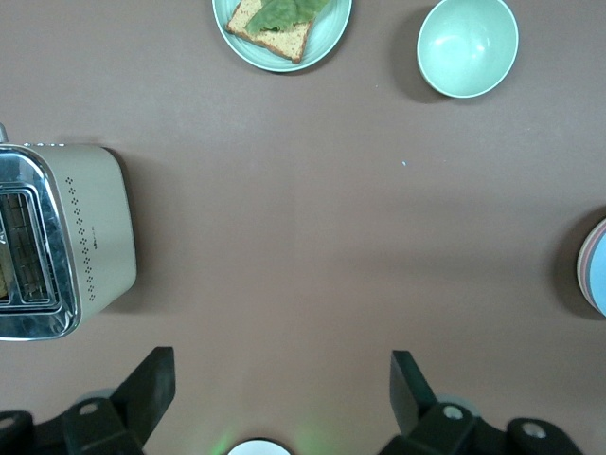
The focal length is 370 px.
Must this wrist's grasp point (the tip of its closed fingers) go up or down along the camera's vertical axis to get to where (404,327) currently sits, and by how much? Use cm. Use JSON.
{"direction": "down", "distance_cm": 10.5}

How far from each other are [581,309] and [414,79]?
18.92 inches

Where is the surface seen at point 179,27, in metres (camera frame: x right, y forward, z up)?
(-0.190, 0.547, 0.306)

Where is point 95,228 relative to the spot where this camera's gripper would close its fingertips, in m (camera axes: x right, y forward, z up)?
(-0.280, 0.337, 0.066)

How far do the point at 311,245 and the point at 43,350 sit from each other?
539 mm

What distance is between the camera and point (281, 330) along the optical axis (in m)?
0.650

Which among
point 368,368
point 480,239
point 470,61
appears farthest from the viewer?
point 368,368

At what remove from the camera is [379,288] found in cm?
62.6

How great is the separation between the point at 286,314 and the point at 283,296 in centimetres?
3.4

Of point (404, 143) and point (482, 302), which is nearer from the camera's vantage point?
point (404, 143)

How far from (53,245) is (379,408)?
590 mm

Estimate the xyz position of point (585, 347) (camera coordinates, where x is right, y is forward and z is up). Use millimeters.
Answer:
(488, 635, -202)

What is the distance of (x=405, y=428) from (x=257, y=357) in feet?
1.890

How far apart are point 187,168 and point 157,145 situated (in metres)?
0.059

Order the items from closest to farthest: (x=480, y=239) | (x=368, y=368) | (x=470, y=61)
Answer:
(x=470, y=61) < (x=480, y=239) < (x=368, y=368)

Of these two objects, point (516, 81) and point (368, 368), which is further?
point (368, 368)

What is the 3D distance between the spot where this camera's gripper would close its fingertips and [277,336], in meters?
0.506

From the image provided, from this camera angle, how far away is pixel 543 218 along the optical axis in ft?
1.937

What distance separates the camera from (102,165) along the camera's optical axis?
54.0 centimetres

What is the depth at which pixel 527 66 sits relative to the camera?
54.2 centimetres

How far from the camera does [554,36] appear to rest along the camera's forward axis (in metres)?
0.532

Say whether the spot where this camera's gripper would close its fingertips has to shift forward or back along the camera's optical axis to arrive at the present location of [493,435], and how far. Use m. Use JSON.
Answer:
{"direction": "back", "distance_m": 0.061}

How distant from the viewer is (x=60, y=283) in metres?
0.457

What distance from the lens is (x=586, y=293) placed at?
1.885 ft

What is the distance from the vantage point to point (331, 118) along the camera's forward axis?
568mm

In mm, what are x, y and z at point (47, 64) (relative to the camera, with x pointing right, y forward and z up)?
(-401, 566, 259)
